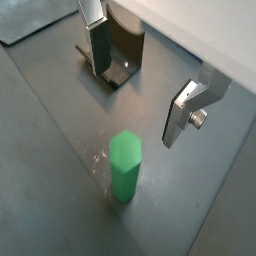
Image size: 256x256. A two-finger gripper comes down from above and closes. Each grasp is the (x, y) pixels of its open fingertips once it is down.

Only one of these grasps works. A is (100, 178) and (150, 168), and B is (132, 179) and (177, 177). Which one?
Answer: A

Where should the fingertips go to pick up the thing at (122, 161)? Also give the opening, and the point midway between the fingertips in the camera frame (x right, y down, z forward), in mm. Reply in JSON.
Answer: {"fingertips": [[102, 162], [146, 167]], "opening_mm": 58, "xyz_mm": [0, 36, 204]}

